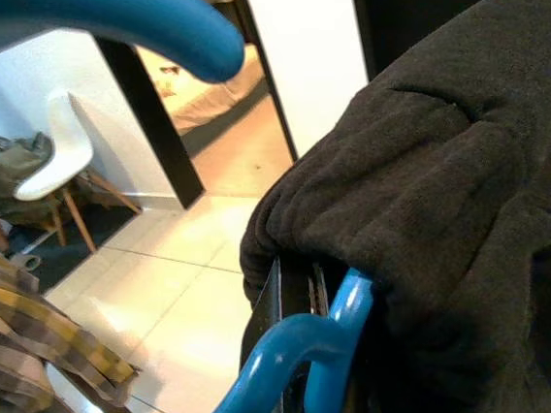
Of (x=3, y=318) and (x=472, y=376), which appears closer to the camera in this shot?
(x=472, y=376)

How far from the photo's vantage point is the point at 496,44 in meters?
0.105

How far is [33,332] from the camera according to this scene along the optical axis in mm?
711

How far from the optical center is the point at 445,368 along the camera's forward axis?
66 mm

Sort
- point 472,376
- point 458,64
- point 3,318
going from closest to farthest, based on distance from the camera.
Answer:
point 472,376
point 458,64
point 3,318

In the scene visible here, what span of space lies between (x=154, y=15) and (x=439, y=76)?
69mm

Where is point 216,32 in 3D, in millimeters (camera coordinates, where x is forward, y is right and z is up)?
(78, -12, 35)

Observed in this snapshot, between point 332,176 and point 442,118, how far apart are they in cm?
2.8

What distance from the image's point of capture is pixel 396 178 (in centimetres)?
7.7

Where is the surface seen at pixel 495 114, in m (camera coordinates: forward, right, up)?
(0.086, 0.048, 0.020)

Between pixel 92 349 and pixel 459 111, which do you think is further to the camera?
pixel 92 349

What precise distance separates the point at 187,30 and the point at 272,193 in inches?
1.49

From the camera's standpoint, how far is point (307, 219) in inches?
3.02

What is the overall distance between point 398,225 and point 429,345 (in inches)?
0.80

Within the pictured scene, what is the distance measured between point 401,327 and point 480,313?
1.4 centimetres

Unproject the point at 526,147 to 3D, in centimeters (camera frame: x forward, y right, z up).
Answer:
(8.3, 5.3, 1.2)

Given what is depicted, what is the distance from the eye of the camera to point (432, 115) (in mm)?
86

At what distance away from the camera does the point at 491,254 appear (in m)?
0.070

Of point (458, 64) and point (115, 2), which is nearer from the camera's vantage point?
point (115, 2)

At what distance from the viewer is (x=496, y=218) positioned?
7.4 centimetres

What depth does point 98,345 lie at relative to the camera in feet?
2.701

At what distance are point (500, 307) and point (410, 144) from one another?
0.035m

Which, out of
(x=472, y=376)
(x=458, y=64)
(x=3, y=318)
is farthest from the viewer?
(x=3, y=318)
